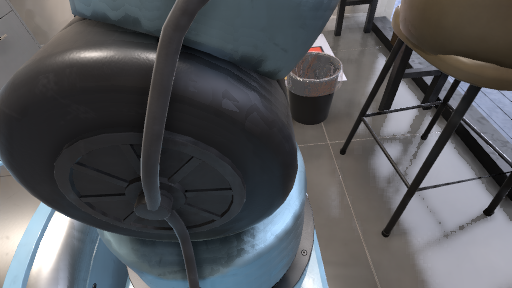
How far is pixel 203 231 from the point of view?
157 millimetres

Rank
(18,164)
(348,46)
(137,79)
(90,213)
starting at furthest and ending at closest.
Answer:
(348,46) → (90,213) → (18,164) → (137,79)

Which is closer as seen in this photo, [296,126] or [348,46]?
[296,126]

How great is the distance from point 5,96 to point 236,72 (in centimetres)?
7.7

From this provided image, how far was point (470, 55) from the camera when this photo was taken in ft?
1.65

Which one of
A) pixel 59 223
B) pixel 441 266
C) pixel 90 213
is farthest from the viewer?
pixel 441 266

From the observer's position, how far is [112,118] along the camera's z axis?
0.299 feet

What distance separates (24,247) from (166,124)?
0.26 meters

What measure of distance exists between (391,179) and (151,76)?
1.16 metres

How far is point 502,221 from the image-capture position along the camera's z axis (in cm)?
92.4

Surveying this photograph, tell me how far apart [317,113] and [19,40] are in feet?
5.52

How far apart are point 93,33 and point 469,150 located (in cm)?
143.1

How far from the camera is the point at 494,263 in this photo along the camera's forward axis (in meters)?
0.84

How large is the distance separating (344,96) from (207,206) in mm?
1435

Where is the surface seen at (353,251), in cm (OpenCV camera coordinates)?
(32.6, 36.0, 89.1)

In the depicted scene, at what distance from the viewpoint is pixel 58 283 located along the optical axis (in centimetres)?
23.9

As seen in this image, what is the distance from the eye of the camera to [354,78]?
1549 mm

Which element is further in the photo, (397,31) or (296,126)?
(296,126)

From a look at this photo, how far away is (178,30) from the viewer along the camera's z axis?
0.230ft

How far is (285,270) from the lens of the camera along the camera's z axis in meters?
0.23

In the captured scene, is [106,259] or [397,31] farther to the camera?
[397,31]

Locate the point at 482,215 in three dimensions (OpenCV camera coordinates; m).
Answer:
(0.803, 0.253, 0.943)

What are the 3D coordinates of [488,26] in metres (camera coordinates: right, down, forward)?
(0.397, -0.201, 0.455)
